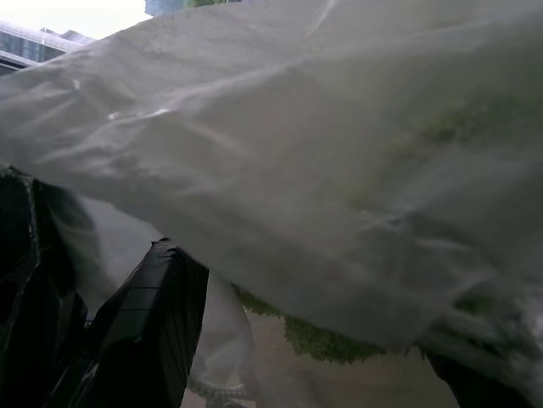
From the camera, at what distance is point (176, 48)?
0.088 metres

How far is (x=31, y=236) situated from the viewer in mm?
67

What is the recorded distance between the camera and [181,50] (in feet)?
0.287

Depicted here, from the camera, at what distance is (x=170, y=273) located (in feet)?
0.223

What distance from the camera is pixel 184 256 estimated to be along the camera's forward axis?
0.075 meters

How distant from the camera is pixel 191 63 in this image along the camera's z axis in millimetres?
85

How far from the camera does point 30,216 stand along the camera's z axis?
0.069 meters
